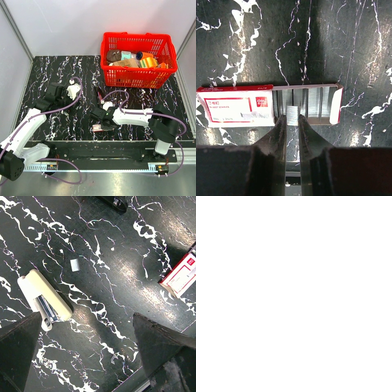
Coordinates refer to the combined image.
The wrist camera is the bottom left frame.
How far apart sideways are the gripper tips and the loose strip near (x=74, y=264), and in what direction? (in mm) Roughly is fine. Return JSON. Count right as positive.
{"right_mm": -23}
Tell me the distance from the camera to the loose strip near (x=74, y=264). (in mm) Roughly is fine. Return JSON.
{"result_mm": 285}
